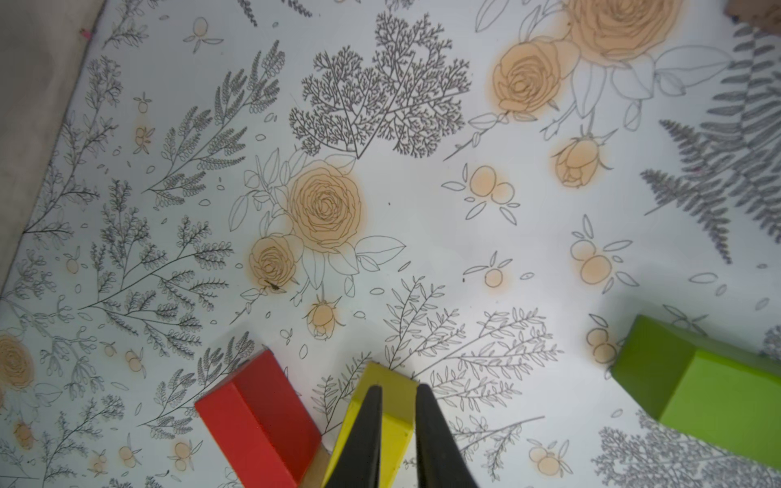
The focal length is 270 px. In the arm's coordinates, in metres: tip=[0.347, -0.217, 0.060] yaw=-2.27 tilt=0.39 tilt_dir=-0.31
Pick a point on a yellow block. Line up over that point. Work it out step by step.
Yellow block: at (396, 418)
Going straight down, the gripper lands at: (408, 336)
Offset right in the picture ~ -0.003 m
Offset up in the picture ~ -0.022 m
Picture right, in the arm's axes = (cos(yaw), sin(yaw)) = (cos(-2.27), sin(-2.27)) = (-0.644, -0.765)
Picture up, in the arm's axes = (-sin(yaw), cos(yaw)) = (0.765, -0.644)
Move = offset right * picture right + offset up * picture up = -0.003 * (-0.644, -0.765) + (-0.022) * (0.765, -0.644) = (-0.015, 0.016) m
New position = tip + move = (0.347, -0.217) + (-0.015, 0.016) = (0.332, -0.201) m
Distance to move = sqrt((-0.015)**2 + 0.016**2) = 0.022 m
Lined up already (within 0.02 m)? 0.022 >= 0.02, so no
